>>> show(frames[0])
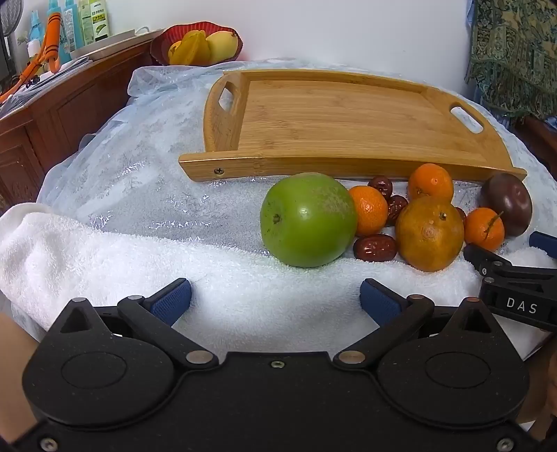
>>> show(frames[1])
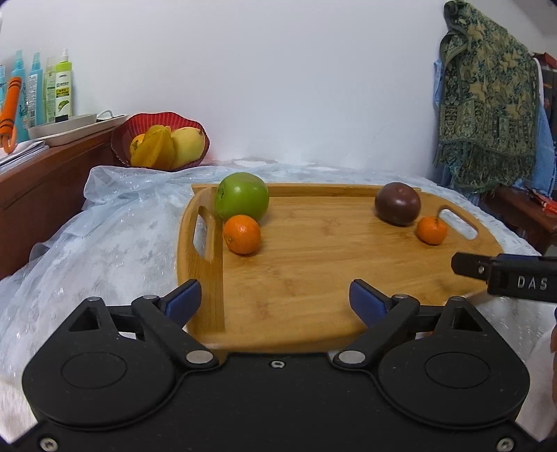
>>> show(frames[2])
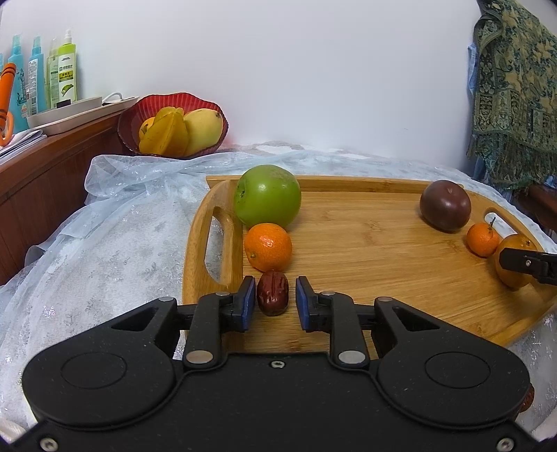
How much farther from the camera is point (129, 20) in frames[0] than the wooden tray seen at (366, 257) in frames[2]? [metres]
0.297 m
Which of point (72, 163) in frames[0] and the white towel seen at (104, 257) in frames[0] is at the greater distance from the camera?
point (72, 163) in frames[0]
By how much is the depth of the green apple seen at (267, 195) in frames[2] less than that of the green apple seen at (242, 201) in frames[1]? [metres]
0.056 m
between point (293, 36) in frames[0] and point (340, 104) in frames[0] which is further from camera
point (293, 36) in frames[0]
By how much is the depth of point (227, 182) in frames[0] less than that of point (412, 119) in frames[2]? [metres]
0.393 m
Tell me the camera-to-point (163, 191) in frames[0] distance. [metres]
approx. 0.210 m
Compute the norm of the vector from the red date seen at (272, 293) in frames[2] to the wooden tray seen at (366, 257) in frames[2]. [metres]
approx. 0.098 m
